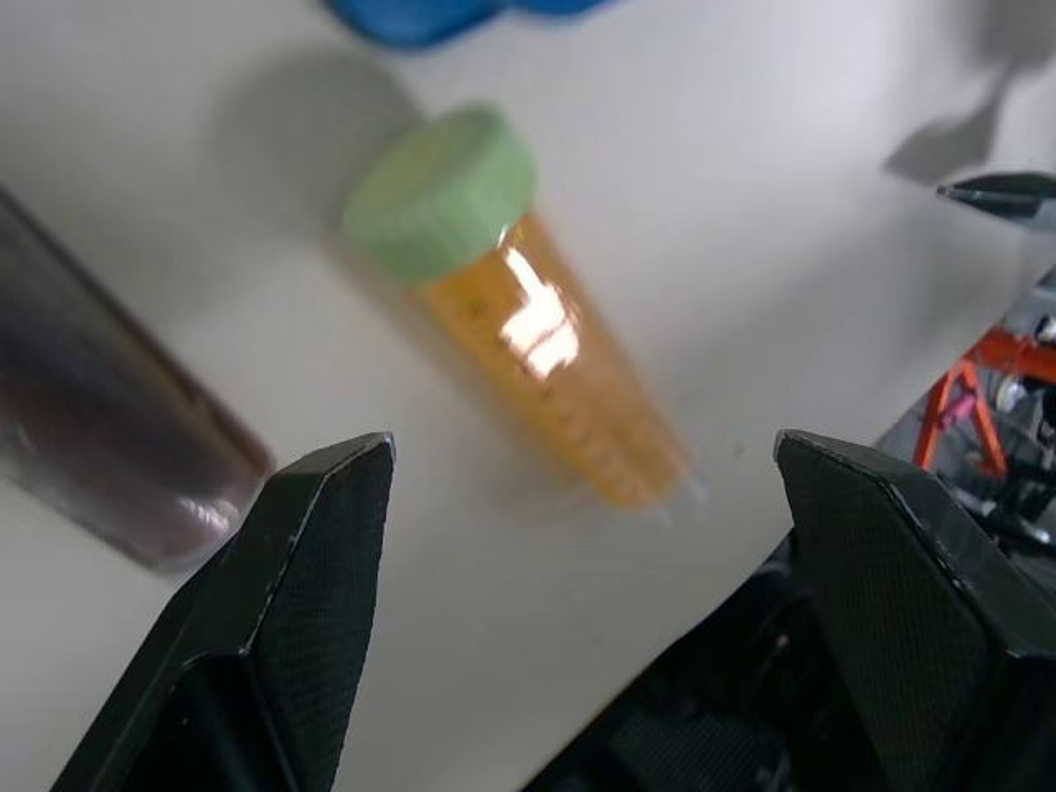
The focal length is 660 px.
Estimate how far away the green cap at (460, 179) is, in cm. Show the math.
Real span ≈ 3.2 cm
Endpoints: (379, 261), (511, 129)
Span in the image = √((511 − 379)² + (261 − 129)²) = 187 px
Depth = focal length × real span ÷ span in the image = 660 × 3.2 ÷ 187 = 11.3 cm
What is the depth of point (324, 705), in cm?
7.1
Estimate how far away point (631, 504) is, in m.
0.192
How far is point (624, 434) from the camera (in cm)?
17.3
